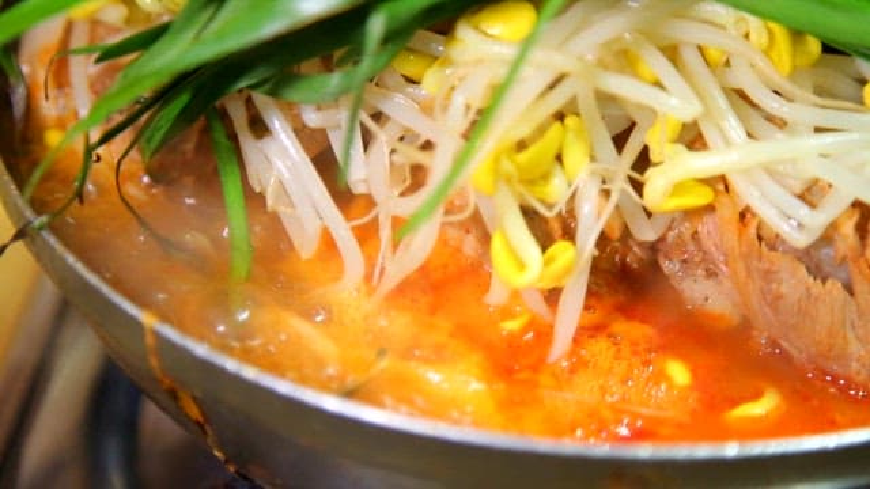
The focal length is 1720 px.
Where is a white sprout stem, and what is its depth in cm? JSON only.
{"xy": [316, 192], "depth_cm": 32.3}
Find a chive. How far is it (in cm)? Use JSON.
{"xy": [231, 197], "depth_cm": 31.4}
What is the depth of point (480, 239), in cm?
32.2
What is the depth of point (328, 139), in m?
0.327
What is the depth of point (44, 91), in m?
0.358
